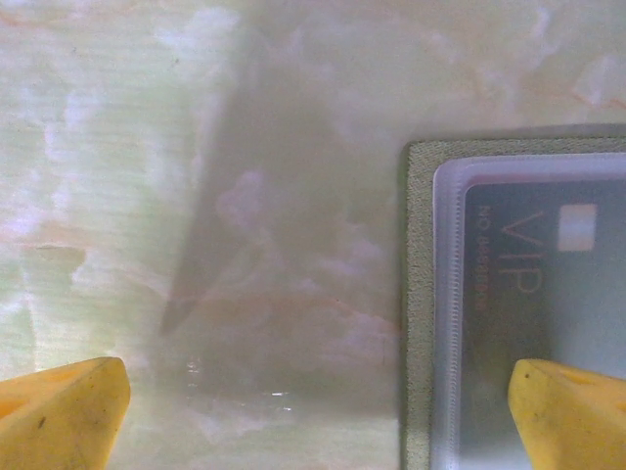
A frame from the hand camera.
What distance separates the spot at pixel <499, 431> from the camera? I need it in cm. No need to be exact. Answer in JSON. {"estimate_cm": 10}
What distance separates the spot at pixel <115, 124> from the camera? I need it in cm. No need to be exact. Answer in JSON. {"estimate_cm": 9}
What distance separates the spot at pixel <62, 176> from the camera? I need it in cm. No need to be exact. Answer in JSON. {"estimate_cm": 9}
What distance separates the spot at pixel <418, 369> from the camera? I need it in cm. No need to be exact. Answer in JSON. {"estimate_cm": 10}
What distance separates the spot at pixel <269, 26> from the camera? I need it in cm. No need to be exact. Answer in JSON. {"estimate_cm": 9}
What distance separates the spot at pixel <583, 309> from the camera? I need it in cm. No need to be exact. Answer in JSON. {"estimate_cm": 9}
